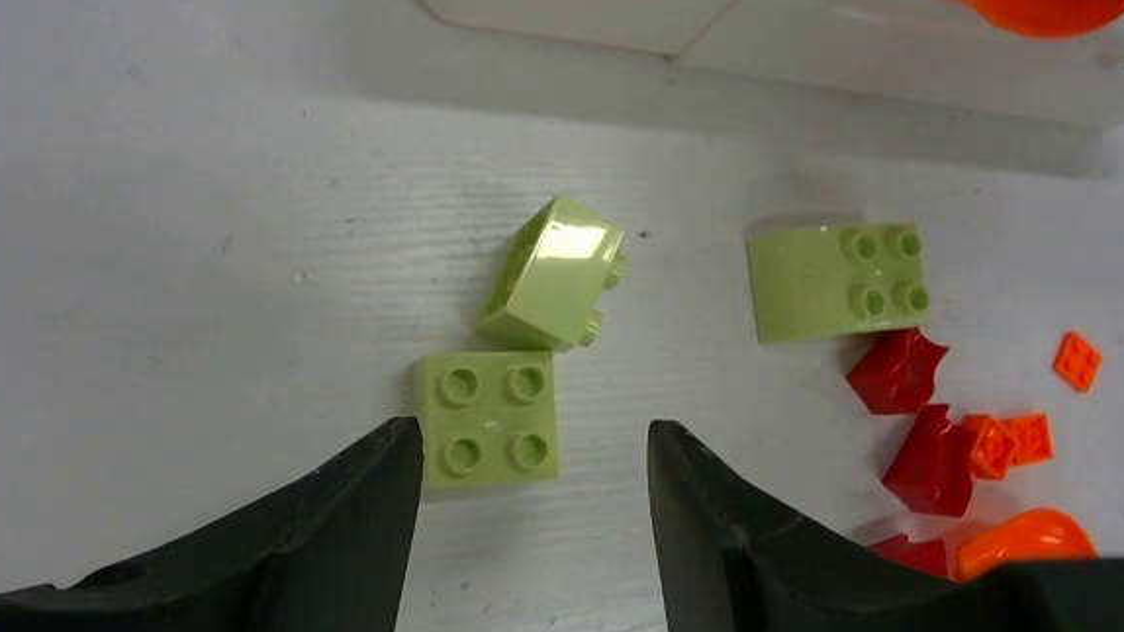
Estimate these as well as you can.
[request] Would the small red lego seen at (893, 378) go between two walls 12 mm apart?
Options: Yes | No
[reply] No
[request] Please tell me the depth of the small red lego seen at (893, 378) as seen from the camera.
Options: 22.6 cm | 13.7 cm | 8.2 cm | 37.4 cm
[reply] 22.6 cm
